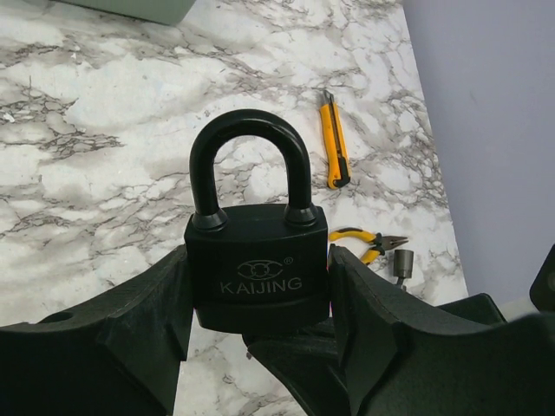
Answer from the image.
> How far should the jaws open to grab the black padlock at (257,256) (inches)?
2.0 in
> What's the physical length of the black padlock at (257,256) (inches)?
3.3 in
